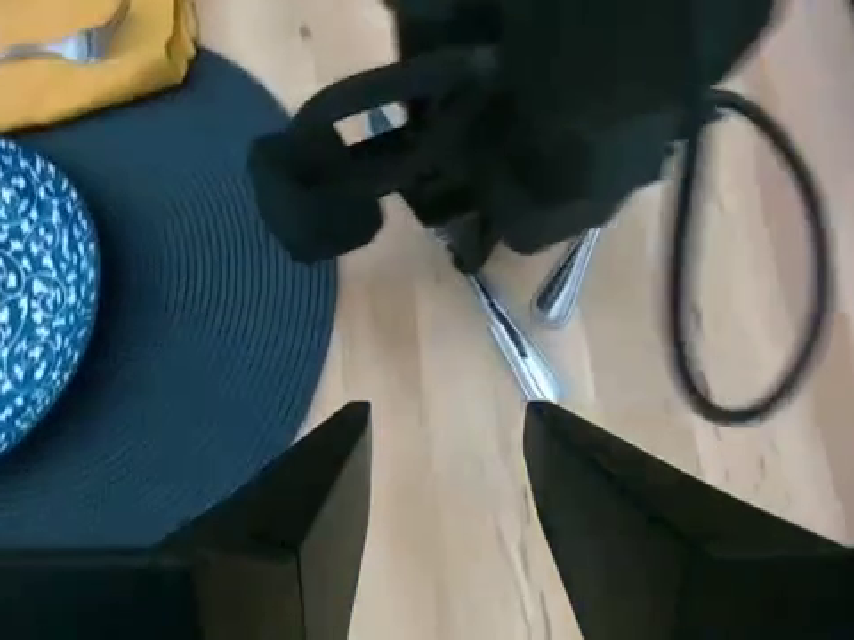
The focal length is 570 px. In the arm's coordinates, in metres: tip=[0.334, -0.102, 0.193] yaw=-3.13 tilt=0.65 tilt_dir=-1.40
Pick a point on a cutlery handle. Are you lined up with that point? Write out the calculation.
Cutlery handle: pixel (529, 365)
Going straight down, the gripper lands at: (461, 465)
Gap right in the image: about 0.038 m
Gap up in the image: about 0.051 m
Image right, in the arm's axes = (cos(yaw), sin(yaw)) = (cos(-3.13), sin(-3.13)) = (-1.000, -0.012)
Image up, in the arm's axes = (-sin(yaw), cos(yaw)) = (0.012, -1.000)
Move = gap right * image right + gap up * image up = 0.038 * (-1.000, -0.012) + 0.051 * (0.012, -1.000) = (-0.037, -0.051) m
Target = tip + move = (0.334, -0.102) + (-0.037, -0.051) = (0.297, -0.153) m
Distance to move = sqrt((-0.037)^2 + (-0.051)^2) = 0.063 m
Lined up (within 0.02 m)? 0.063 >= 0.02, so no
